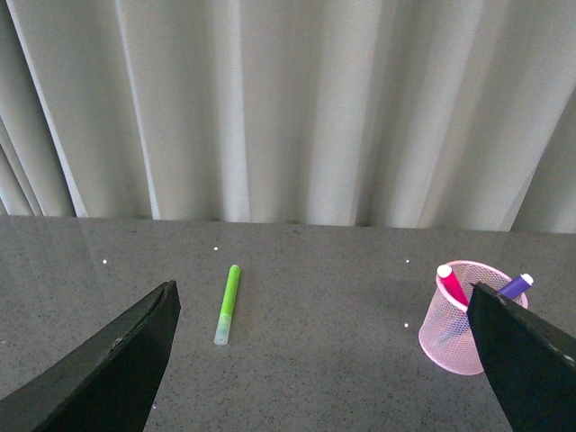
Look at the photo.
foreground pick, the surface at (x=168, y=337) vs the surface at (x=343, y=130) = surface at (x=168, y=337)
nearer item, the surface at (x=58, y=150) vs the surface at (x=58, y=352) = surface at (x=58, y=352)
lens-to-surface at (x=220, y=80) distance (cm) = 53.2
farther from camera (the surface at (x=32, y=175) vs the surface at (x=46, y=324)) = surface at (x=32, y=175)
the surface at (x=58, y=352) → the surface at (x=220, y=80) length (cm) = 41.3
